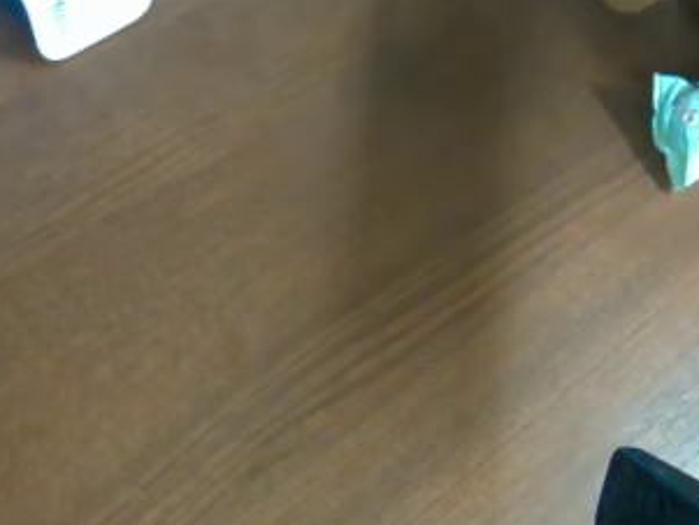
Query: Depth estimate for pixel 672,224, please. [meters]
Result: 0.523 meters, roughly.
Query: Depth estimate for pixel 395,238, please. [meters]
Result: 0.467 meters, roughly.
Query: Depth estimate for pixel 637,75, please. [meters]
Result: 0.573 meters, roughly.
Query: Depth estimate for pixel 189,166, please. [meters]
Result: 0.453 meters, roughly.
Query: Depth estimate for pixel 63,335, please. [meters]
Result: 0.391 meters, roughly.
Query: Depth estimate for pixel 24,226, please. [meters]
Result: 0.410 meters, roughly.
